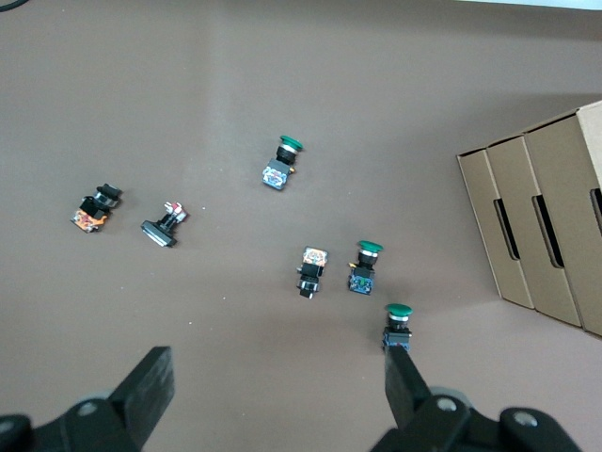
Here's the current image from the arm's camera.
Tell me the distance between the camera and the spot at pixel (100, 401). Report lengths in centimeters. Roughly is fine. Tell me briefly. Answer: I'd estimate 11 centimeters.
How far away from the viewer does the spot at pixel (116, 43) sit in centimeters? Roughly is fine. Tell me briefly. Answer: Around 57 centimeters.
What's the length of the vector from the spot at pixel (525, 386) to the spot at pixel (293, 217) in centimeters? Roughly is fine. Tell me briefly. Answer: The distance is about 47 centimeters.
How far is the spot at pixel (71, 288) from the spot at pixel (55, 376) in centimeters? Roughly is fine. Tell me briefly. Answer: The distance is about 14 centimeters.
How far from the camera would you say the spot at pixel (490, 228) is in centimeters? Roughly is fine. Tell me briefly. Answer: It's 54 centimeters away.
